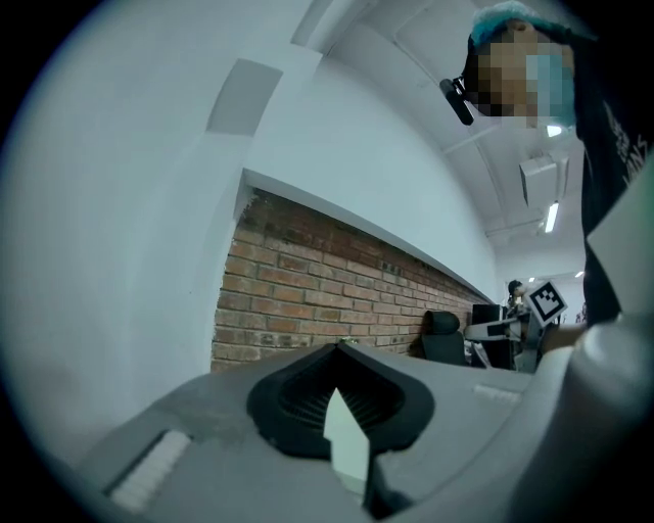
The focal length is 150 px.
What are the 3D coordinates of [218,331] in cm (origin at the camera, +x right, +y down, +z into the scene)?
(-36.6, 21.6, 41.2)

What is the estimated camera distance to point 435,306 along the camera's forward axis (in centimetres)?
107.1

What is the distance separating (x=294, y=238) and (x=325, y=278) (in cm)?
20.3

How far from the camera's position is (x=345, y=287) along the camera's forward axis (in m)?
0.68

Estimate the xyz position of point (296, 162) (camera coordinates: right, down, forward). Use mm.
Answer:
(-113, -343, 453)

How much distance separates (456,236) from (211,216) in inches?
62.59

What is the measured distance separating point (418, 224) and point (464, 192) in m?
1.76

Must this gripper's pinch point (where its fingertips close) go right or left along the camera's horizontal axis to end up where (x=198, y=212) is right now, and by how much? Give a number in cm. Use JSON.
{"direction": "left", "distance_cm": 30.3}

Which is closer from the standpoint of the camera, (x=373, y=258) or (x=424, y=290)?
(x=373, y=258)

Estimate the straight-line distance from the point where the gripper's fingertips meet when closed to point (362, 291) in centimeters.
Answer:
62.9

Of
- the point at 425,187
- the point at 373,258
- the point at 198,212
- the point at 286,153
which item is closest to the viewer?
the point at 198,212

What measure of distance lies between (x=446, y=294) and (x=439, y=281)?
179 mm

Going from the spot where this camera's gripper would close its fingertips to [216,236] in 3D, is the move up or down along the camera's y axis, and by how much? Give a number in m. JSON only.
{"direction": "up", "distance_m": 0.128}

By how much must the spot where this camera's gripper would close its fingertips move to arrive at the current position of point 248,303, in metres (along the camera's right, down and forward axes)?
(-0.284, 0.078, 0.366)

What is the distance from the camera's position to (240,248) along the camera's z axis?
48.5cm

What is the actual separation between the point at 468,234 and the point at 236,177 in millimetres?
2083

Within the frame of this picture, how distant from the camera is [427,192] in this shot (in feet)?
2.98

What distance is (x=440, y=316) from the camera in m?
0.90

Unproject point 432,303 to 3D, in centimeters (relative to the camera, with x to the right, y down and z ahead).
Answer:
(79.1, 30.1, 104.9)

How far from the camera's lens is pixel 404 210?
716mm

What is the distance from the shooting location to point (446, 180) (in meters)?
1.21

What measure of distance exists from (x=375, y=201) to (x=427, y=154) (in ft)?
3.61

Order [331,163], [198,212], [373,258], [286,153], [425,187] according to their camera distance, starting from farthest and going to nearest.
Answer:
[425,187], [373,258], [331,163], [286,153], [198,212]

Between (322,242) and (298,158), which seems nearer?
(298,158)

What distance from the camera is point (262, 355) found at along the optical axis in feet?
1.53

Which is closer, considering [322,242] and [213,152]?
[213,152]

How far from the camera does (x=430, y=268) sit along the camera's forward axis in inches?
42.42
